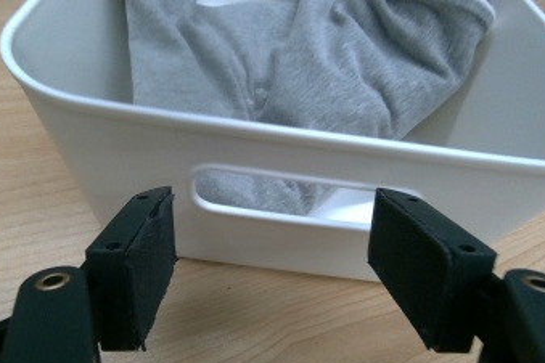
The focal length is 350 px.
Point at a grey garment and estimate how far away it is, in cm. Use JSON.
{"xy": [340, 66], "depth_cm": 17.8}
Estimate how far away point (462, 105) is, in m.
0.189
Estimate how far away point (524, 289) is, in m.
0.061
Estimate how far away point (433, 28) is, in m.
0.179
